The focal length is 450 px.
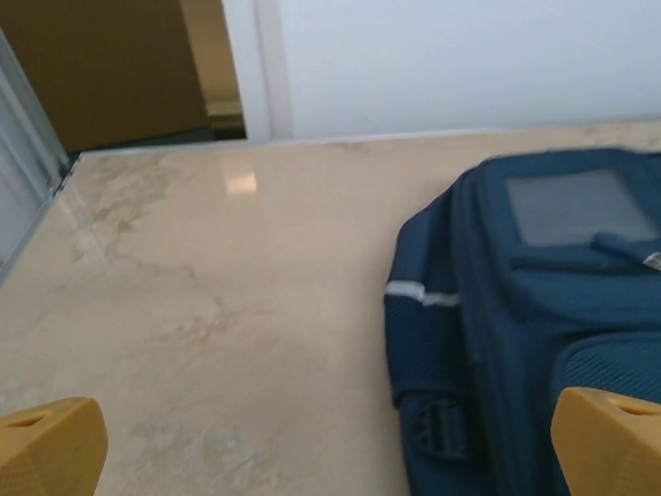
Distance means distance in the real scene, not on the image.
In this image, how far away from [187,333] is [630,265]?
297 millimetres

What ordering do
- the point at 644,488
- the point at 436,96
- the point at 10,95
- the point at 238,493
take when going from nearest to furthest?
the point at 644,488
the point at 238,493
the point at 10,95
the point at 436,96

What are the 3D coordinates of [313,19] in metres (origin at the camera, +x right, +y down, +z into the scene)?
(-0.020, -0.262, 0.511)

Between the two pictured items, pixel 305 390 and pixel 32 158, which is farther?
pixel 32 158

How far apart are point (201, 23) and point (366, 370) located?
17.04 inches

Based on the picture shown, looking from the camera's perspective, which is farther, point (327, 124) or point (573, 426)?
point (327, 124)

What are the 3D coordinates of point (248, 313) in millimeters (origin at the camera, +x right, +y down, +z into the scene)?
(-65, 51, 354)

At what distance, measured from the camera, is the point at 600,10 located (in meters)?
0.511

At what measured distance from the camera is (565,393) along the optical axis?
91 mm

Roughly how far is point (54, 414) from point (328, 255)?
320mm

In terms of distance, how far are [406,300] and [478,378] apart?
7.7 cm

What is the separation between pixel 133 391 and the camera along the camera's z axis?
0.309 metres

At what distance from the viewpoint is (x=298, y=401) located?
299 mm

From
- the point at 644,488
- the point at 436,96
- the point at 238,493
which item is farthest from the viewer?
the point at 436,96

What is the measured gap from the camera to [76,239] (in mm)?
428

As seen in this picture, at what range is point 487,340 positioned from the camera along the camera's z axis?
0.245m

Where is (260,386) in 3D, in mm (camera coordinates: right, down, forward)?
(-48, 95, 308)

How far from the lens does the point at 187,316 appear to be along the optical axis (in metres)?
0.354

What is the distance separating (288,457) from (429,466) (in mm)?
88

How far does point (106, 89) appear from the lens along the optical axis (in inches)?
66.07

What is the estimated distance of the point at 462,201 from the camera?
1.116ft

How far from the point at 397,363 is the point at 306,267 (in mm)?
140
